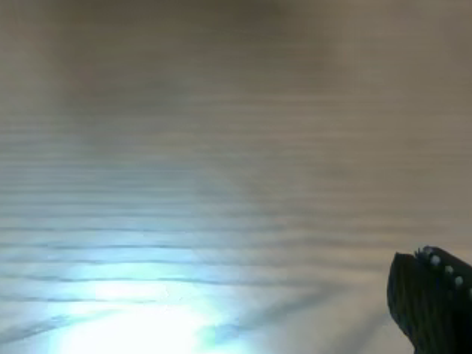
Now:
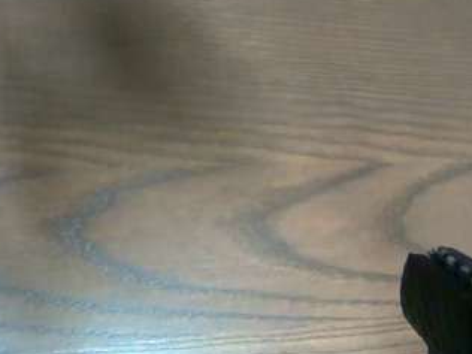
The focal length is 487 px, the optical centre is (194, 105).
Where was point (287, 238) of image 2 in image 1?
out of view
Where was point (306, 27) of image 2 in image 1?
[254, 104]
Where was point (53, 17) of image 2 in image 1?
out of view
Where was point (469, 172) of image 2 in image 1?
hidden
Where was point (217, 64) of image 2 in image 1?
[121, 171]
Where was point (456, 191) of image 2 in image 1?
hidden
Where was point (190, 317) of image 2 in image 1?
out of view
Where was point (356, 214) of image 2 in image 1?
[298, 352]
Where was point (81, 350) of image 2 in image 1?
out of view
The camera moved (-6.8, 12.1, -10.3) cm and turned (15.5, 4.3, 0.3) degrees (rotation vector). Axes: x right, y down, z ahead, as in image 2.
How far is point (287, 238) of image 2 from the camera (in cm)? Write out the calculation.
Same point in image 1: out of view, so can't triangulate
Depth by eye ~ 30.0 cm
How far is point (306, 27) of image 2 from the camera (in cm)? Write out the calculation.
Same point in image 1: (254, 104)
Lens distortion: small
Corrected for the turn = (254, 104) rotated by (-15.5, -4.3, -0.3) degrees = (219, 238)
Parallax in y = 238 - 27 = 211 px
Pixels from centre = 238 - 105 = 133 px
Depth = (focal length * move down - pixels from centre * move ahead) / parallax = (487 * 12.1 - 133 * (-10.3)) / 211 = (5892.7 - (-1369.9)) / 211 = 7262.6 / 211 = 34.4 cm
